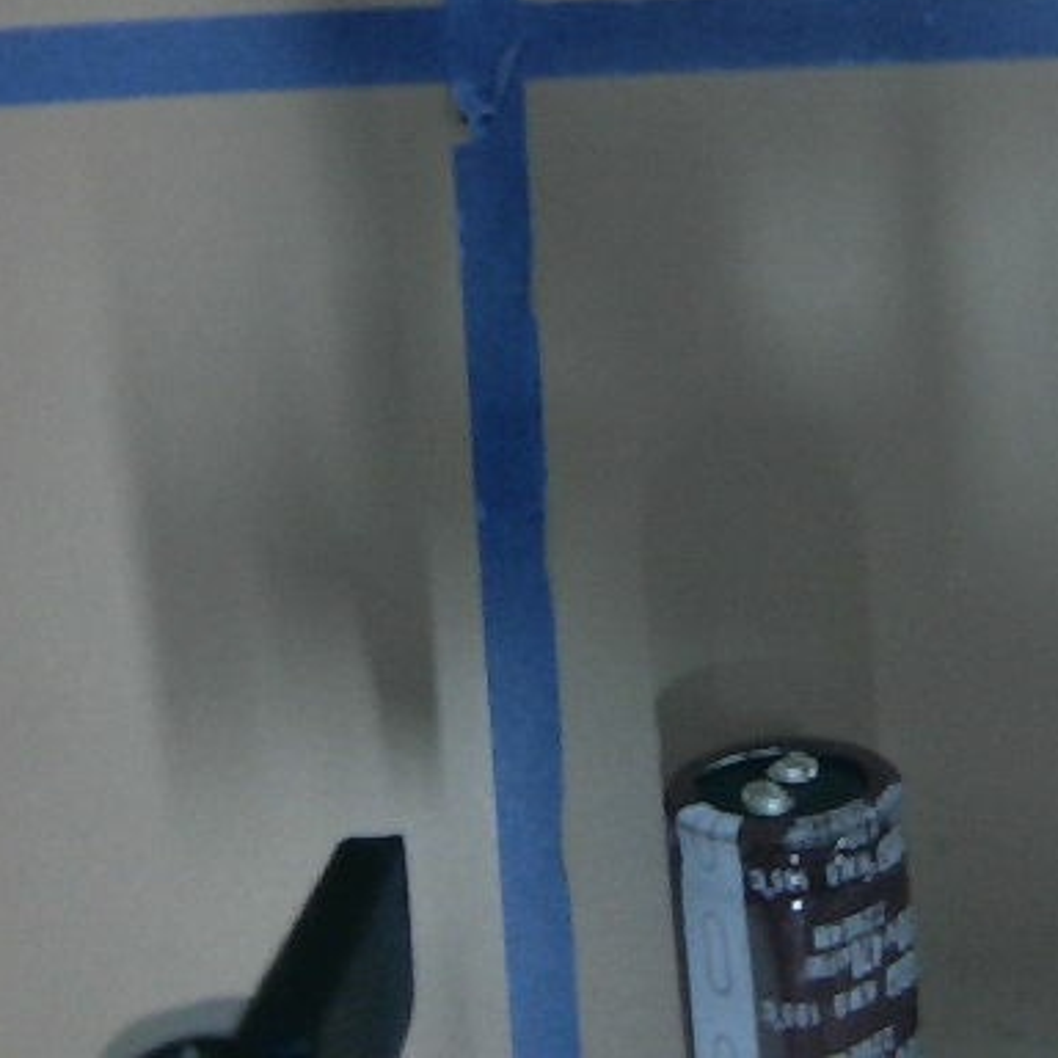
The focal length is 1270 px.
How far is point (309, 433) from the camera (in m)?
0.171
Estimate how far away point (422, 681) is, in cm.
17.5
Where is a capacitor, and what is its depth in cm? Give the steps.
Pixel: (792, 907)
Edges: (674, 909), (910, 892)
Apparent span = √((910 - 674)² + (909 - 892)²) = 237 px
Actual span ≈ 2.9 cm
Distance = focal length × actual span / apparent span = 1270 × 2.9 / 237 = 15.5 cm
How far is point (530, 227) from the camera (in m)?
0.168
